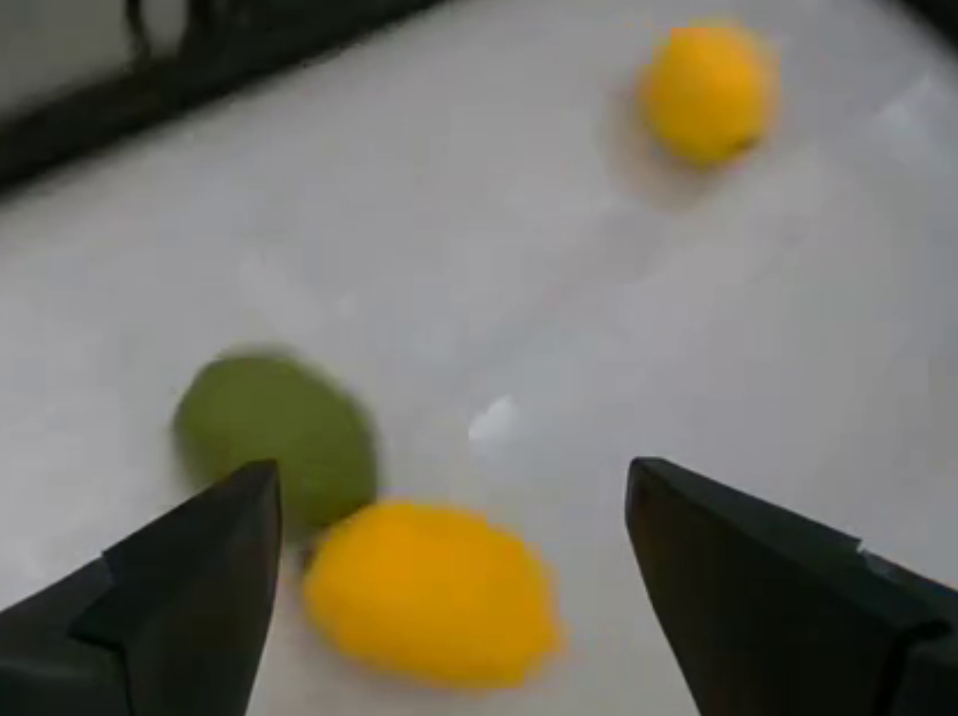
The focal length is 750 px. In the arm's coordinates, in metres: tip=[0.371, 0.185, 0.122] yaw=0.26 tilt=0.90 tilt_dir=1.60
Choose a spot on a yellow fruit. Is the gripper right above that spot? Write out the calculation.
Yellow fruit: at (430, 590)
Going straight down, the gripper lands at: (319, 628)
Offset right in the picture ≈ 0.024 m
Offset up in the picture ≈ 0.007 m
Picture right, in the arm's axes = (cos(yaw), sin(yaw)) = (cos(0.26), sin(0.26)) = (0.966, 0.257)
Picture up, in the arm's axes = (-sin(yaw), cos(yaw)) = (-0.257, 0.966)
Move = offset right · picture right + offset up · picture up = 0.024 · (0.966, 0.257) + 0.007 · (-0.257, 0.966) = (0.021, 0.013) m
Goal = tip + move = (0.371, 0.185) + (0.021, 0.013) = (0.392, 0.198) m
Length of the move = √(0.021² + 0.013²) = 0.025 m
Lined up (within 0.02 m)? 0.025 ≥ 0.02, so no
